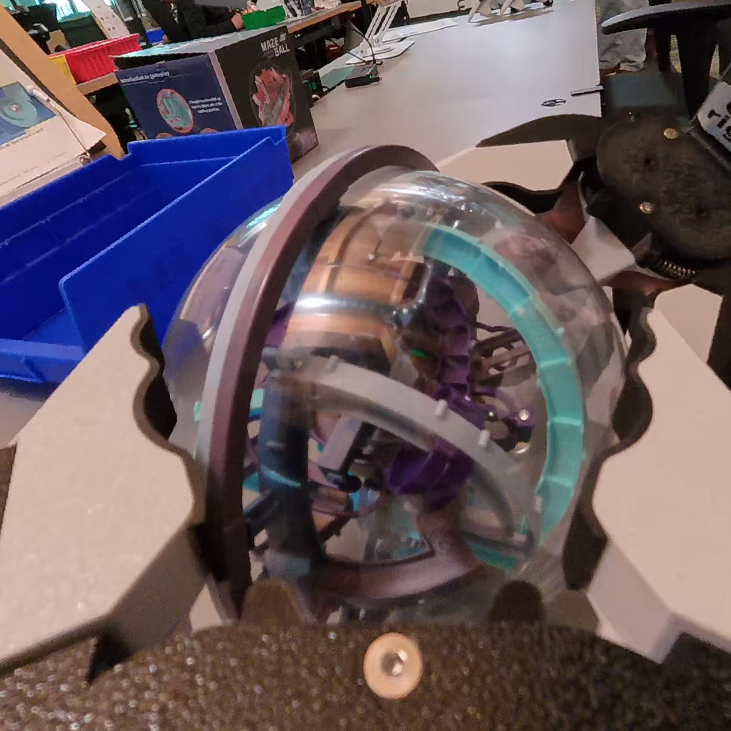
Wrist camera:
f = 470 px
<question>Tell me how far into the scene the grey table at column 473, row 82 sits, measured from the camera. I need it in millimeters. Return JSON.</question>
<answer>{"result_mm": 863}</answer>
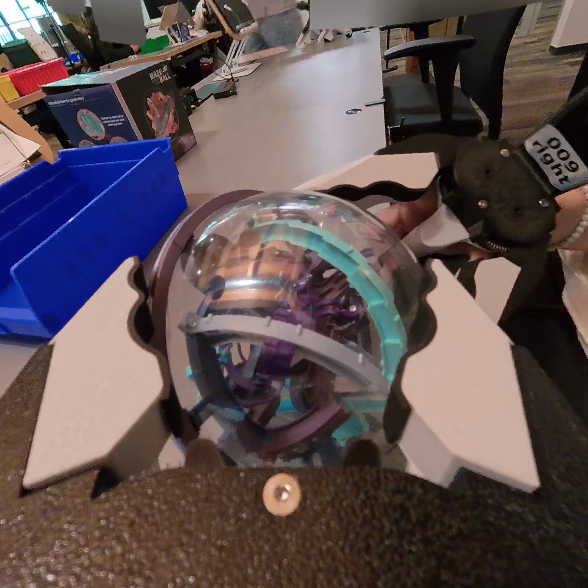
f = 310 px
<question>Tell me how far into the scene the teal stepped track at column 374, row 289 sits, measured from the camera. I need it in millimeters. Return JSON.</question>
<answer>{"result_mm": 126}</answer>
